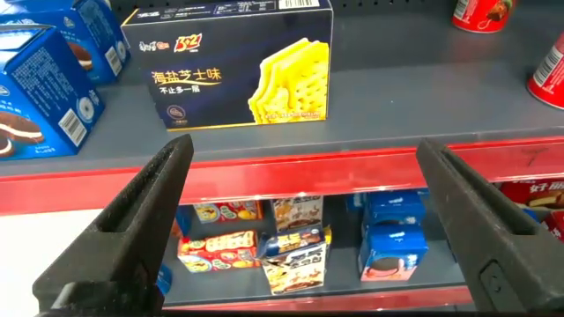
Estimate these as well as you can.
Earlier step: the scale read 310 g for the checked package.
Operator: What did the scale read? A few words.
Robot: 310 g
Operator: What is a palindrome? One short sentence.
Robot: It is a word or phrase that reads the same forwards and backwards.
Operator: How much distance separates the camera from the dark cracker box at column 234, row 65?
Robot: Roughly 244 millimeters.
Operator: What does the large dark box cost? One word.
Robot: Unknown
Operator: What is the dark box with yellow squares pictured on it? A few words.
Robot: A box of crackers
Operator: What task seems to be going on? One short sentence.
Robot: The gripper seems to be picking or arranging packaged goods on shelves.
